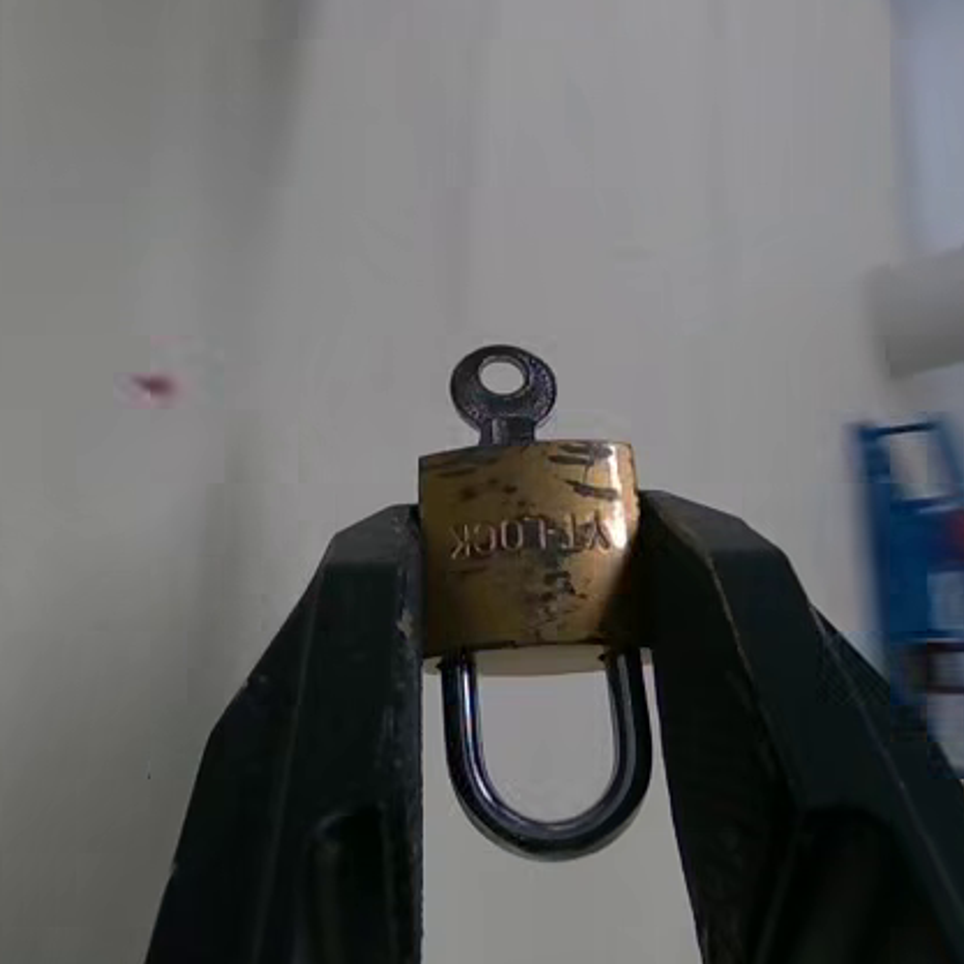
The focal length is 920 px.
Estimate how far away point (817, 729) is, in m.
0.062
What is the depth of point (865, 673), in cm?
6.7
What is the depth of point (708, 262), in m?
0.389
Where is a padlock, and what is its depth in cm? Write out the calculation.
Location: (525, 521)
Edges: (519, 350), (546, 856)
Apparent span = sqrt((546 - 519)^2 + (856 - 350)^2) = 507 px
Physical span: about 5.4 cm
Distance = focal length * physical span / apparent span = 920 * 5.4 / 507 = 9.8 cm
